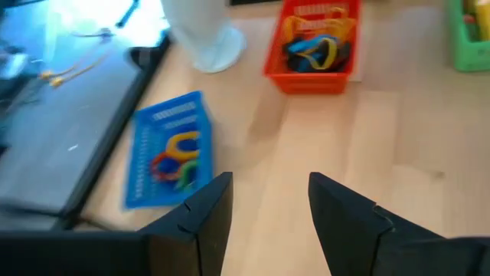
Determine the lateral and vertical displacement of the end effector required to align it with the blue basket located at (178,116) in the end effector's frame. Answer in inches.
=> left 4.6in; down 1.6in
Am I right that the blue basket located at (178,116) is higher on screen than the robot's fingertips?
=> yes
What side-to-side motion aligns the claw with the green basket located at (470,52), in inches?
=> right 9.2in
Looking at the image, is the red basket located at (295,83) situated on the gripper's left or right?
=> right
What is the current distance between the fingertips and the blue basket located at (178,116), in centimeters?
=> 30.1cm
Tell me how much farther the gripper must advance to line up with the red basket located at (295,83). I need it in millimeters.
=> 240mm
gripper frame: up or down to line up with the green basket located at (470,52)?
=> up
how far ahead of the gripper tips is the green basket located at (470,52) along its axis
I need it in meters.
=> 0.189m
